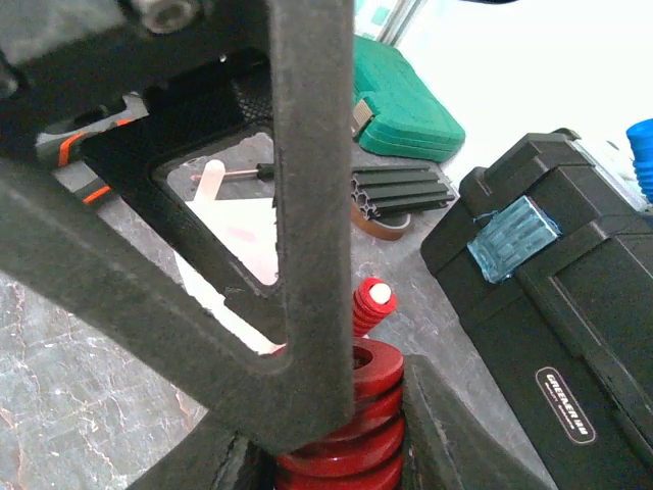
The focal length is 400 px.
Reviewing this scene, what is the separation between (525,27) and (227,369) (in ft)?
2.15

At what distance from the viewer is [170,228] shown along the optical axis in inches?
4.43

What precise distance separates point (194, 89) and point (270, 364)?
0.267 ft

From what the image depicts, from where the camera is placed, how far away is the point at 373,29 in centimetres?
71.2

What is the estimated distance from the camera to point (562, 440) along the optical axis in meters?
0.33

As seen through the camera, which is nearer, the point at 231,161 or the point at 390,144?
the point at 231,161

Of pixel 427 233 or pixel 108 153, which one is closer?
pixel 108 153

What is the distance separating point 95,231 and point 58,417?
0.709ft

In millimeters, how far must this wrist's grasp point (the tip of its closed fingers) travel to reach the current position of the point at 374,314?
188

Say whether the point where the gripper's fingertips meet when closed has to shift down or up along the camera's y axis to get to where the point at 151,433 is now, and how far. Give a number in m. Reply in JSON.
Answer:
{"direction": "down", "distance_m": 0.071}

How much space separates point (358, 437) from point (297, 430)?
1.4 cm

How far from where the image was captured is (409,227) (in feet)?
1.52

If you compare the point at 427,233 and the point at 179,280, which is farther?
the point at 427,233

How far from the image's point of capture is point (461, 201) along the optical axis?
39.2cm

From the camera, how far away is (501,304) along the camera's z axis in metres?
0.37

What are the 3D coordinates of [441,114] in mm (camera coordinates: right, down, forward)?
(180, -204, 602)

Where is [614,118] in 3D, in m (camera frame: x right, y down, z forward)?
(0.346, -0.157, 0.470)

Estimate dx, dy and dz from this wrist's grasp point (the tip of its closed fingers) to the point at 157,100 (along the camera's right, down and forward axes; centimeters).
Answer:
(-4.5, -7.4, 1.3)

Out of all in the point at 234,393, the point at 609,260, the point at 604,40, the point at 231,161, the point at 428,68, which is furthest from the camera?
the point at 428,68

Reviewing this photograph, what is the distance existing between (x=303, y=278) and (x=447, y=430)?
3.3 cm

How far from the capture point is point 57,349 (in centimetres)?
23.6

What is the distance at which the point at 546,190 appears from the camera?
328mm

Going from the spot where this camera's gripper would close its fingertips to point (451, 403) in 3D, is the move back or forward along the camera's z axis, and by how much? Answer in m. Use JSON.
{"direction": "back", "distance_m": 0.024}

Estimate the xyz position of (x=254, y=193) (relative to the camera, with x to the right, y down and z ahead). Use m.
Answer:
(-0.065, -0.056, 0.392)

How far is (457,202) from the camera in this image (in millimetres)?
404

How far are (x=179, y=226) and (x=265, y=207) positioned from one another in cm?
25.3

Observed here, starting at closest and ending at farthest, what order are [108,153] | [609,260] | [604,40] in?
[108,153], [609,260], [604,40]
